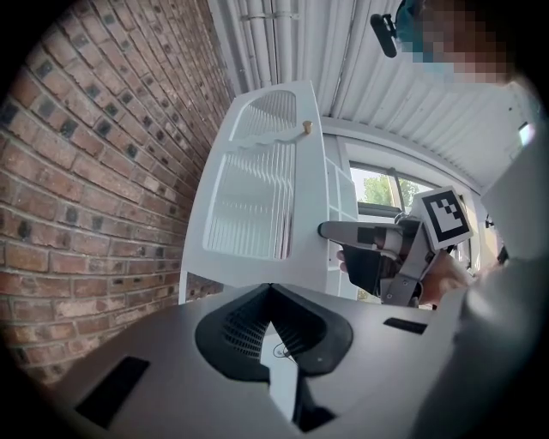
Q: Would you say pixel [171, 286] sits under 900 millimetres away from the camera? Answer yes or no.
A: yes
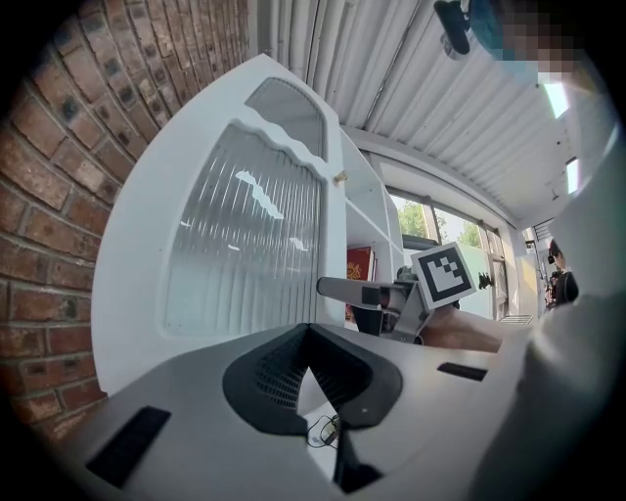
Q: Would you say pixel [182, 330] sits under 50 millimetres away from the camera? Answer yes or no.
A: no
